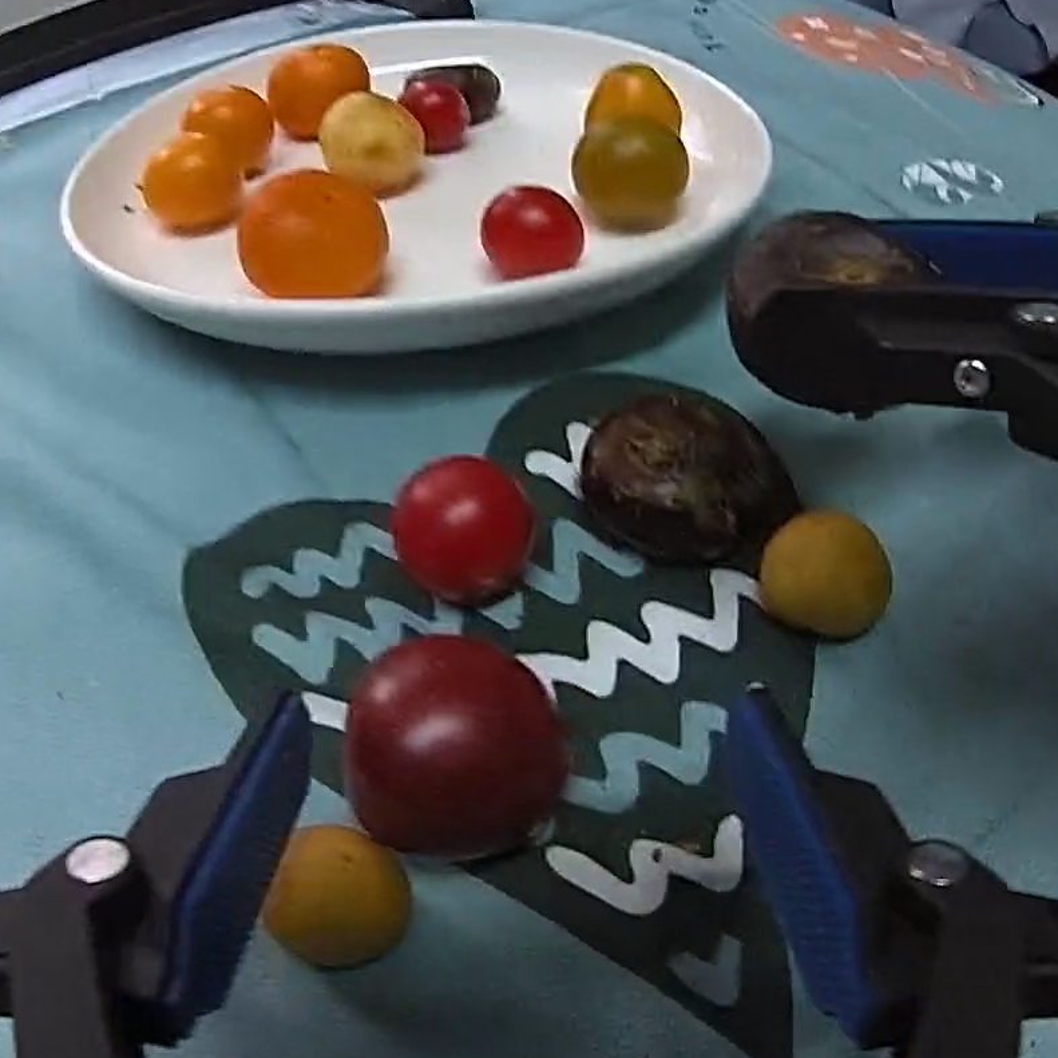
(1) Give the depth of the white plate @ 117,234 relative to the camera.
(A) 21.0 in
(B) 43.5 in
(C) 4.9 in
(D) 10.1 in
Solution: D
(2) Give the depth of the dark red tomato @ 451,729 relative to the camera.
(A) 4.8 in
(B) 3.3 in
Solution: A
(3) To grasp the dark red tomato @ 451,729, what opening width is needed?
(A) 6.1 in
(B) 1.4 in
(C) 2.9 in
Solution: B
